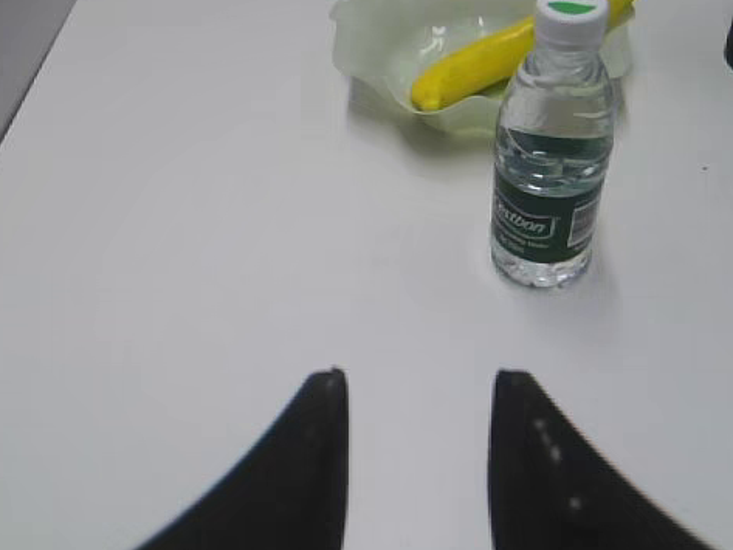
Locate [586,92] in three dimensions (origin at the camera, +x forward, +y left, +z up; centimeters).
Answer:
(33.7, -10.0, 8.3)

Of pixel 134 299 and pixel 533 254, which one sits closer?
pixel 533 254

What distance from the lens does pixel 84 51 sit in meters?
0.629

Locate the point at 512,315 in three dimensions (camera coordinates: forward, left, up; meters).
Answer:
(0.426, -0.082, -0.023)

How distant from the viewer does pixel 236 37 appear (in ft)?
2.058

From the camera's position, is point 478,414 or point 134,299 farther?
point 134,299

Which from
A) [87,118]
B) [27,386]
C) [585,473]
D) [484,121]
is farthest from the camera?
[87,118]

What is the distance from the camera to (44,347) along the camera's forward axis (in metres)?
0.442

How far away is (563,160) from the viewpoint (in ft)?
1.173

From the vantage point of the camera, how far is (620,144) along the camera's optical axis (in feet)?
1.661

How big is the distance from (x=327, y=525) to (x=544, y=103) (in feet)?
0.910

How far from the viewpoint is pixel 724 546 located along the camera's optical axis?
1.112 ft

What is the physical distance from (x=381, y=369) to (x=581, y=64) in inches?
7.38

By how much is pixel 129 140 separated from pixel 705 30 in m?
0.449

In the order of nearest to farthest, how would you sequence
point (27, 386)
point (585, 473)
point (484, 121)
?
point (585, 473) → point (27, 386) → point (484, 121)

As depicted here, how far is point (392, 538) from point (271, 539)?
296mm

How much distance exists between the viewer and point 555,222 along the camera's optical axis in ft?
1.266

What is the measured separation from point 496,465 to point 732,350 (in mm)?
336

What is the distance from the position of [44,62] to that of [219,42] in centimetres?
14.1

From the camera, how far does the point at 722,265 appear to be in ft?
1.425

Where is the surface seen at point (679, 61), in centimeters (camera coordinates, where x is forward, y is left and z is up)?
(55.9, -23.6, 16.1)

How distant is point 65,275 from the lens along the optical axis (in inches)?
18.70

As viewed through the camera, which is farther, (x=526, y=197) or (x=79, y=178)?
(x=79, y=178)
